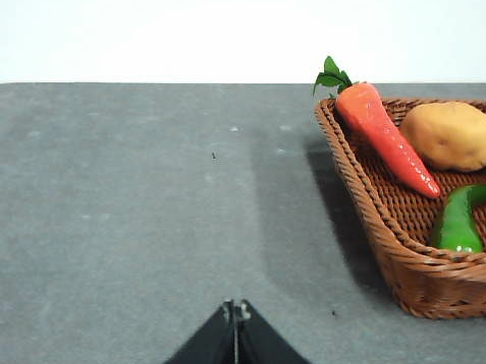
Question: Is the pepper seen at [462, 221] farther from the left or right edge of the photo?
Answer: left

Question: Suppose a fan blew on the potato seen at [451, 134] from the side that faces away from the centre of the picture. Which way would it get pushed, left or right?
Answer: left

